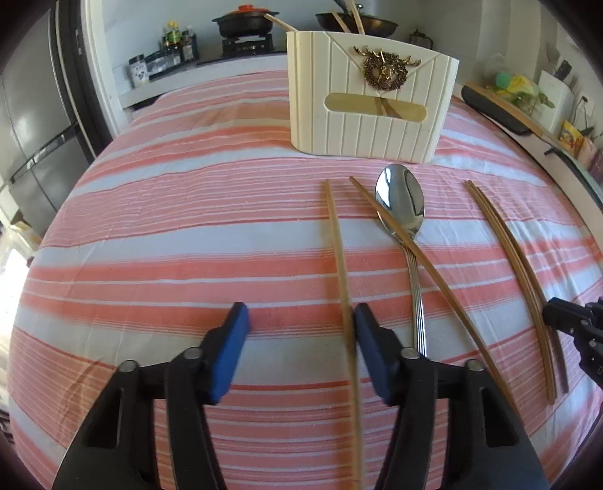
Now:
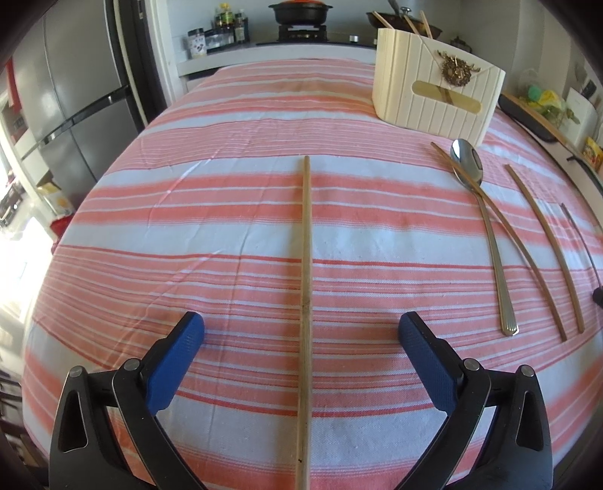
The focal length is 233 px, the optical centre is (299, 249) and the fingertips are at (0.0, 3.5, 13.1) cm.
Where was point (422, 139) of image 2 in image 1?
[342, 171]
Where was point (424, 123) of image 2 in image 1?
[349, 146]
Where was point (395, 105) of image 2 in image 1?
[306, 129]
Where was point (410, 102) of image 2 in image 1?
[325, 122]
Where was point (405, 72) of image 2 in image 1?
[313, 83]
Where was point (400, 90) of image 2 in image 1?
[310, 109]
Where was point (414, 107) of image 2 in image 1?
[332, 127]
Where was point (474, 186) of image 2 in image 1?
[404, 239]
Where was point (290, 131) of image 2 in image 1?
[180, 191]
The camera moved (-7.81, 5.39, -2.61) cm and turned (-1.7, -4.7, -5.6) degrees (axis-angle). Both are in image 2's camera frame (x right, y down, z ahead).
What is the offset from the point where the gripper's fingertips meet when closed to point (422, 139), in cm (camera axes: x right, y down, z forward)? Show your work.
In image 1: (342, 171)
Lens distortion: too large to triangulate
Estimated depth ~ 21.7 cm
Right of the camera ~ 14.0 cm
Down from the camera ~ -12.5 cm
From the fingertips = (right, down, depth) - fingertips = (14.0, -12.5, 21.7) - (0.0, 3.5, 13.1) = (14.0, -16.0, 8.6) cm
If I closed now, would that point be between the fingertips? no
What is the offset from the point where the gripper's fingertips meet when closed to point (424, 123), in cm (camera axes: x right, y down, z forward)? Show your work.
In image 1: (349, 146)
Lens distortion: too large to triangulate
Estimated depth ~ 22.4 cm
Right of the camera ~ 15.3 cm
Down from the camera ~ -15.4 cm
From the fingertips = (right, down, depth) - fingertips = (15.3, -15.4, 22.4) - (0.0, 3.5, 13.1) = (15.3, -18.9, 9.3) cm
If I closed now, would that point be between the fingertips? no
